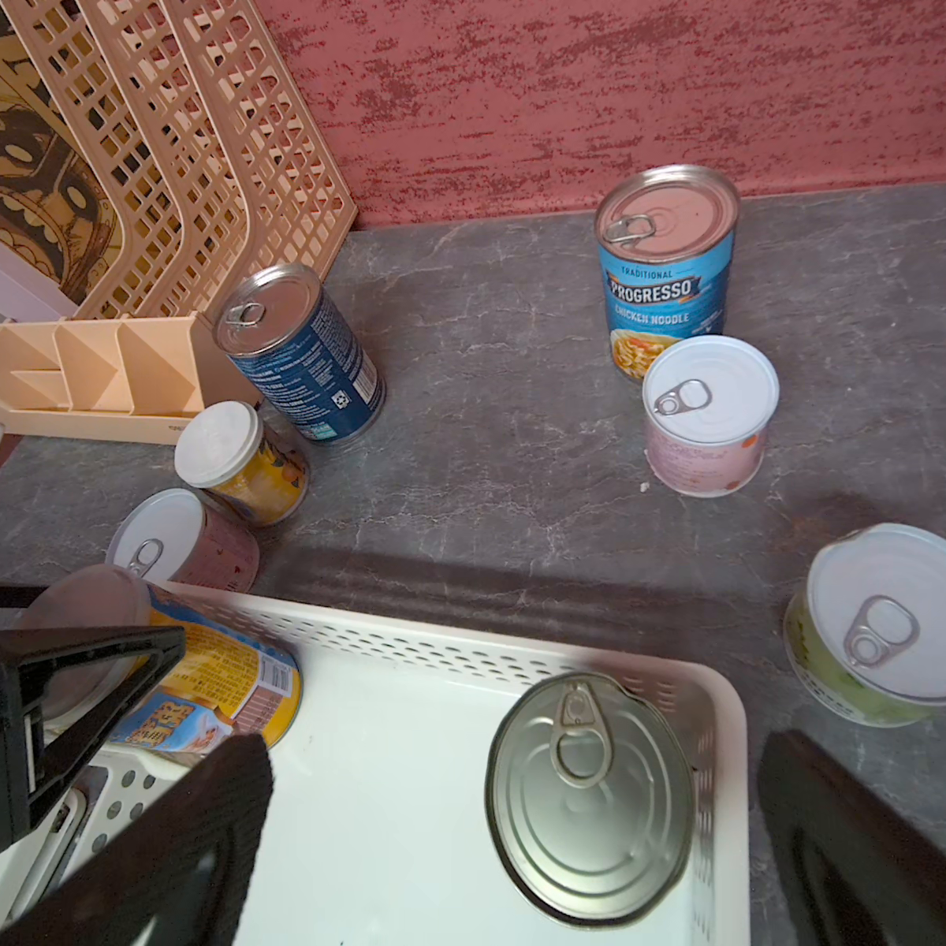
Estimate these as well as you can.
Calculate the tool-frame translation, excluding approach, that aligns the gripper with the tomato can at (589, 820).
right 2.8 cm; down 9.8 cm
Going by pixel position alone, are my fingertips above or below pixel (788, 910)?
above
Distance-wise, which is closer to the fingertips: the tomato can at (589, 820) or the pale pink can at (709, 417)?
the tomato can
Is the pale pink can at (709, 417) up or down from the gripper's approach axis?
down
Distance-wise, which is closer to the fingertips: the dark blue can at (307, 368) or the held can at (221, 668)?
the held can
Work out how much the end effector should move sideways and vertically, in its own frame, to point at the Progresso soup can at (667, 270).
right 9.2 cm; up 4.3 cm
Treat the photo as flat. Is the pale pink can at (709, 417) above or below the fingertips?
above
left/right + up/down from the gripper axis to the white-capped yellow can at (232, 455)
left 19.3 cm; down 7.3 cm
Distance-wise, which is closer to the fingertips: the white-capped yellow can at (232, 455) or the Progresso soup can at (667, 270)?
the Progresso soup can
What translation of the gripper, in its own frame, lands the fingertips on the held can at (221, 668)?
left 15.3 cm; down 13.0 cm; forward 14.4 cm
